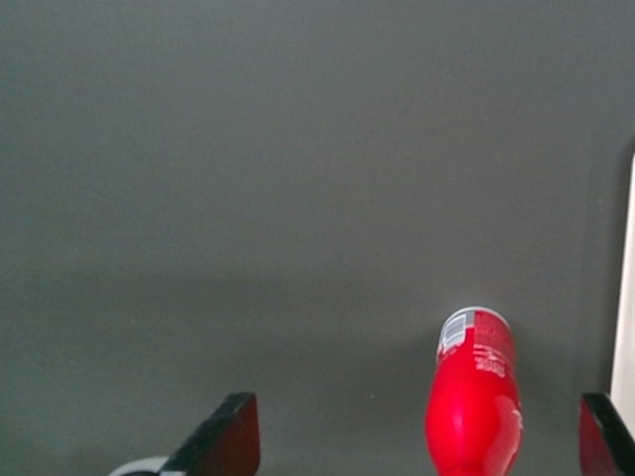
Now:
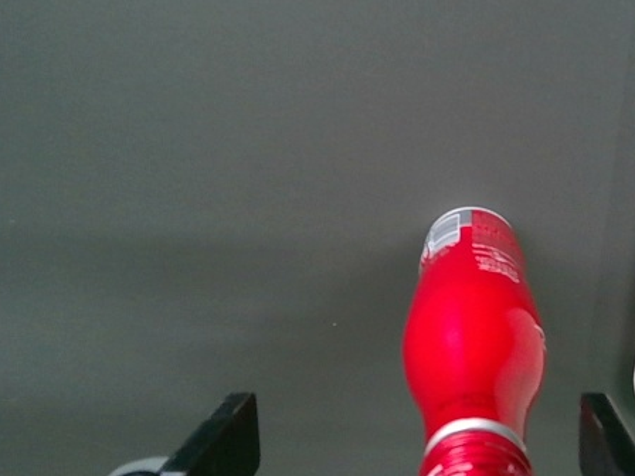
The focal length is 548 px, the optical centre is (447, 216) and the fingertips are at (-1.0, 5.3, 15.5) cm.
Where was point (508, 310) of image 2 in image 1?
[495, 397]
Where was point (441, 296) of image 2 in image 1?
[450, 388]
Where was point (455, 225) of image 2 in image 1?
[462, 326]
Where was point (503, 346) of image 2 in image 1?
[490, 427]
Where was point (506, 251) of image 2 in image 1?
[498, 348]
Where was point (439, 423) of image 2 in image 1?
out of view
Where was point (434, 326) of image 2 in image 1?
[446, 409]
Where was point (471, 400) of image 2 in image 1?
[468, 466]
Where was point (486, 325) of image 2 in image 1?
[480, 411]
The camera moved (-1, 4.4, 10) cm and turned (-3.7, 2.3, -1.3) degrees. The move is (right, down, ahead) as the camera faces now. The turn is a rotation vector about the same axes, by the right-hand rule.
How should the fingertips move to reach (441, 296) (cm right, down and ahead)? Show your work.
In image 1: (450, 388)
Lens distortion: small
With the camera's turn undone = (450, 388) rotated by (3.7, -2.3, 1.3) degrees = (425, 350)
Shift in y = 350 − 296 = 54 px
Pixels from centre = 350 − 216 = 134 px
Depth = (focal length × move down − pixels from centre × move ahead) ÷ shift = (548 × 4.4 − 134 × 10) ÷ 54 = (2411.2 − 1340) ÷ 54 = 1071.2 ÷ 54 = 19.8 cm
Right of the camera = (x − centre x) × depth ÷ focal length = (441 − 447) × 19.8 ÷ 548 = -0.2 cm
Down from the camera = (y − centre y) × depth ÷ focal length = (296 − 216) × 19.8 ÷ 548 = 2.9 cm
From the fingertips = (right, down, depth) − fingertips = (-0.2, 2.9, 19.8) − (-1.0, 5.3, 15.5) = (0.8, -2.4, 4.3) cm
If I closed now, would that point be between the fingertips? no
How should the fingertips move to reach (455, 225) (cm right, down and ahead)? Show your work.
In image 1: (462, 326)
Lens distortion: small
With the camera's turn undone = (462, 326) rotated by (3.7, -2.3, 1.3) degrees = (438, 290)
Shift in y = 290 − 225 = 65 px
Pixels from centre = 290 − 216 = 74 px
Depth = (focal length × move down − pixels from centre × move ahead) ÷ shift = (548 × 4.4 − 74 × 10) ÷ 65 = (2411.2 − 740) ÷ 65 = 1671.2 ÷ 65 = 25.7 cm
Right of the camera = (x − centre x) × depth ÷ focal length = (455 − 447) × 25.7 ÷ 548 = 0.4 cm
Down from the camera = (y − centre y) × depth ÷ focal length = (225 − 216) × 25.7 ÷ 548 = 0.4 cm
From the fingertips = (right, down, depth) − fingertips = (0.4, 0.4, 25.7) − (-1.0, 5.3, 15.5) = (1.4, -4.9, 10.2) cm
If I closed now, would that point be between the fingertips? no
